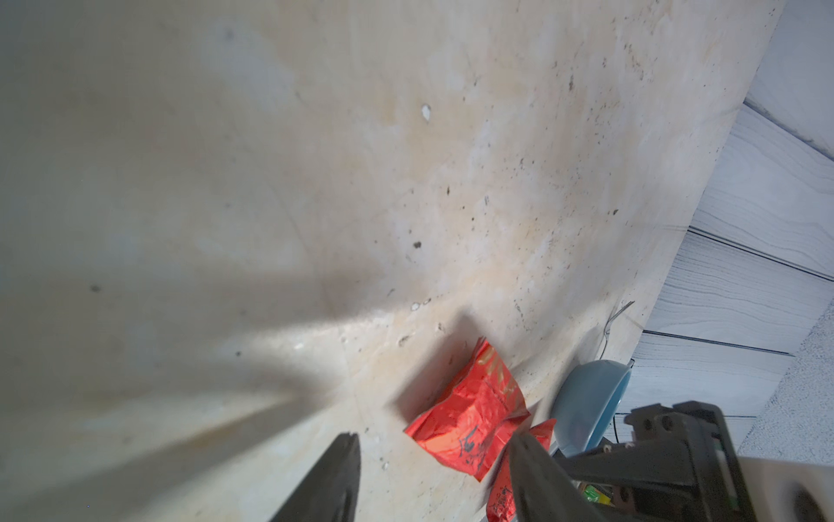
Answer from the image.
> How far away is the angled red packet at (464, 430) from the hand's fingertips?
~3.9 cm
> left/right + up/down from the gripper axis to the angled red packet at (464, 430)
right by 1.7 cm, down by 2.6 cm
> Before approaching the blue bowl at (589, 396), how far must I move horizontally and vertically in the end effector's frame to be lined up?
right by 16.2 cm, down by 14.3 cm
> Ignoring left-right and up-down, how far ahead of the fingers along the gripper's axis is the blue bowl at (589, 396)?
~14.8 cm
